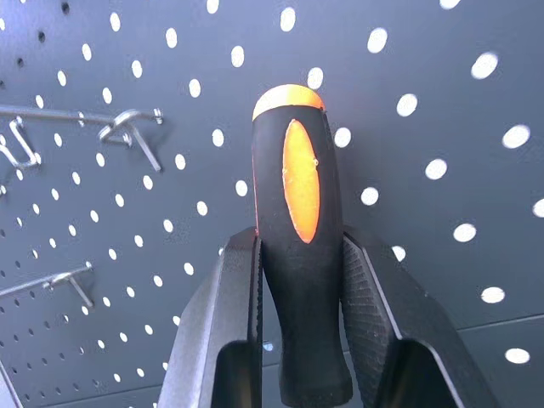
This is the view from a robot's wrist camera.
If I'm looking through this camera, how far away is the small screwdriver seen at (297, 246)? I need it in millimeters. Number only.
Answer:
81
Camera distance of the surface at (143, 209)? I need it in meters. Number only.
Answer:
0.179
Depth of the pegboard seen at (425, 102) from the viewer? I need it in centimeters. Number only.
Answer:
11.8
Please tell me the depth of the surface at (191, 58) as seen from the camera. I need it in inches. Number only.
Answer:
5.9
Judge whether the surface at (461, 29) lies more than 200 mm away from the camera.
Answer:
No
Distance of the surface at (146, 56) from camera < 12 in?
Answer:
Yes
